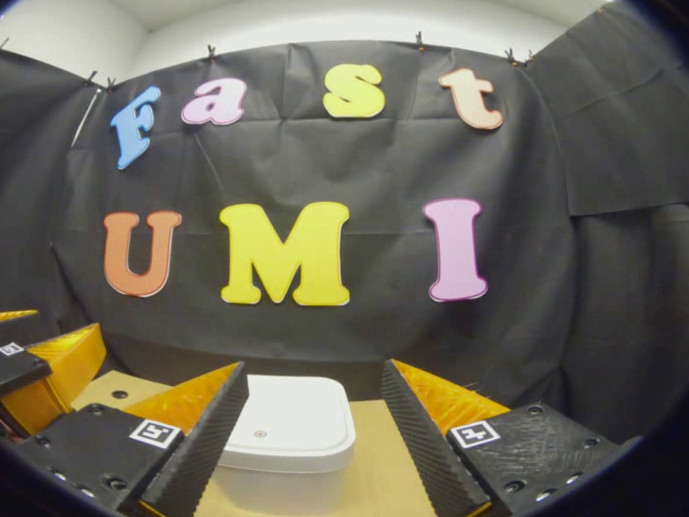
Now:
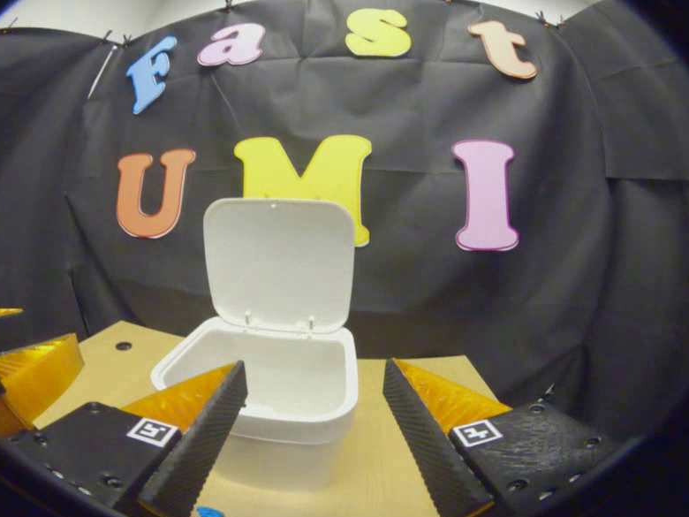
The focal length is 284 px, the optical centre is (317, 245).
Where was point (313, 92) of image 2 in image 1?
[293, 157]
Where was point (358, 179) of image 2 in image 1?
[337, 245]
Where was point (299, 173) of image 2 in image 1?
[282, 240]
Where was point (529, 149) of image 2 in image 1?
[496, 200]
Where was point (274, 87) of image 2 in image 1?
[256, 151]
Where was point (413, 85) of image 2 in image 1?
[387, 146]
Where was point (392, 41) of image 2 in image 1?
[367, 100]
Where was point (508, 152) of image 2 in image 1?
[475, 207]
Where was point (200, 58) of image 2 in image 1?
[184, 115]
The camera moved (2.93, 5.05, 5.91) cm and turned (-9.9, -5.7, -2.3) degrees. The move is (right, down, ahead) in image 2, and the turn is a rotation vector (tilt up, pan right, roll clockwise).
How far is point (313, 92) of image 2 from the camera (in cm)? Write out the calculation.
In image 1: (293, 157)
Lens distortion: too large to triangulate
Estimated depth: about 66.0 cm
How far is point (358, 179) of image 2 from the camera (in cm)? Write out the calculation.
In image 1: (337, 245)
Lens distortion: too large to triangulate
Estimated depth: about 65.6 cm
